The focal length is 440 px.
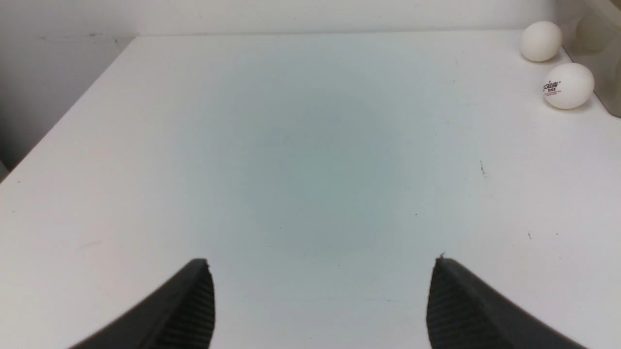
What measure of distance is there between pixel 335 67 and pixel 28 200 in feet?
1.055

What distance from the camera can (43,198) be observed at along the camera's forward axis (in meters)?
0.353

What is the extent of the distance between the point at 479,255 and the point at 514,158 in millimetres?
113

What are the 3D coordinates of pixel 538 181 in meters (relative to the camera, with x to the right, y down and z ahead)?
(0.175, 0.001, 0.341)

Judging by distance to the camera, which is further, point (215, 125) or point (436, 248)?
point (215, 125)

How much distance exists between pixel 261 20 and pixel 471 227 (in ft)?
1.273

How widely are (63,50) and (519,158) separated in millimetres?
599

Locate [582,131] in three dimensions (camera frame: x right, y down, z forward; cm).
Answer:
(23.5, -4.2, 38.4)

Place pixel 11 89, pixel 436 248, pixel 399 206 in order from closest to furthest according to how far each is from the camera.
pixel 436 248, pixel 399 206, pixel 11 89

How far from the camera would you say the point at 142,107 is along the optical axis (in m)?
0.447

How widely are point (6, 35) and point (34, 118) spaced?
0.142 m

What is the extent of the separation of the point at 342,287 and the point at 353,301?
12 mm

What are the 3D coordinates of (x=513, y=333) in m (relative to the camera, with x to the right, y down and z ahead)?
(0.036, 0.028, 0.079)

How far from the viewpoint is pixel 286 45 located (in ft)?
1.762

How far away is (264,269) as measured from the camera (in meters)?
0.293

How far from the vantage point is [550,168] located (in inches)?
13.80

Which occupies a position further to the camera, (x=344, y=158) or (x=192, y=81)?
(x=192, y=81)

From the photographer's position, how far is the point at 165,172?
0.370 meters

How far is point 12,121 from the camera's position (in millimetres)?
714

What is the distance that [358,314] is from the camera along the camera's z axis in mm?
265

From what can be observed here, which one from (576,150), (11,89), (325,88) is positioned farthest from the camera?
(11,89)

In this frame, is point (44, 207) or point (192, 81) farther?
point (192, 81)

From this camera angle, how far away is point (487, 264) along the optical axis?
28.7 cm
